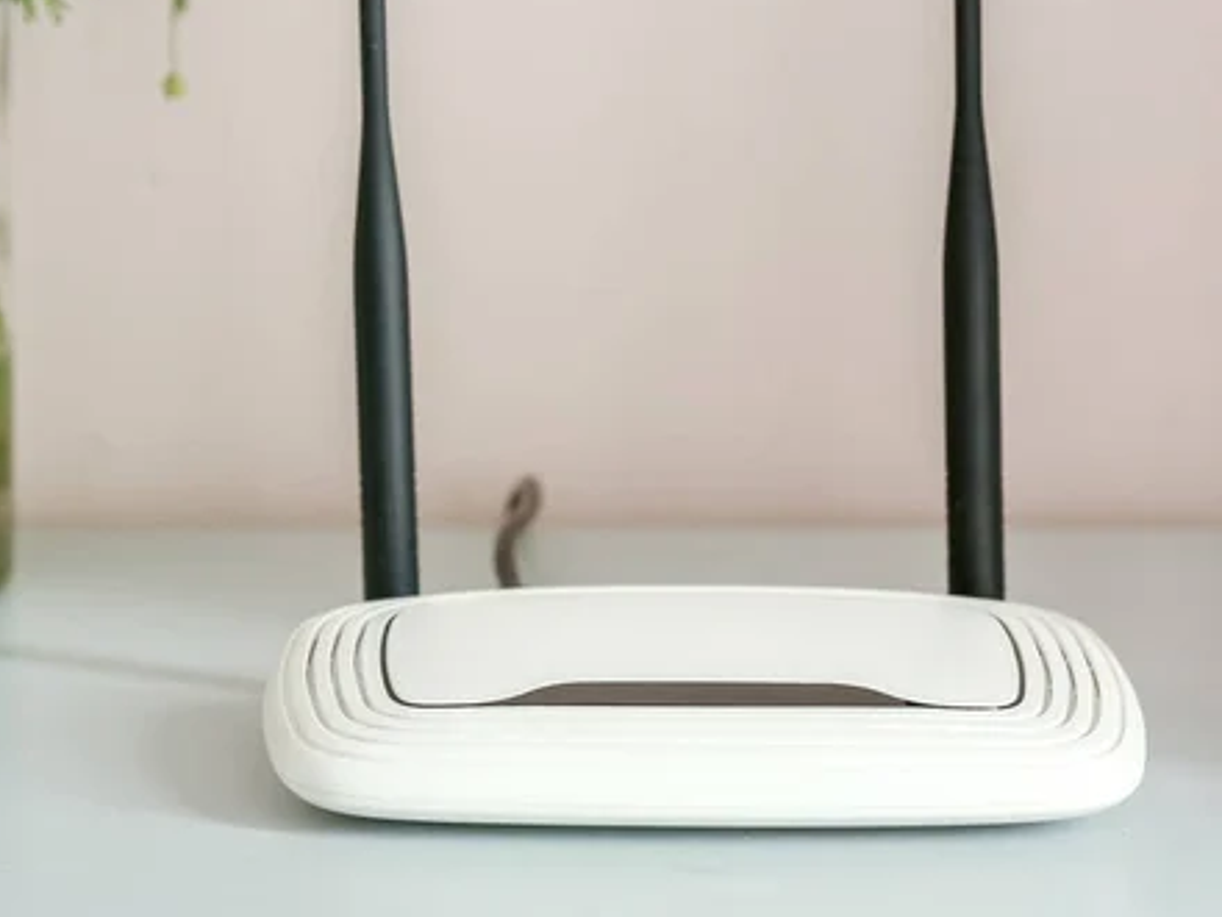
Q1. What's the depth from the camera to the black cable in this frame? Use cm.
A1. about 104.9 centimetres

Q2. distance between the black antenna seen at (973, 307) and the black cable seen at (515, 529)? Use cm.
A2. about 20.6 centimetres

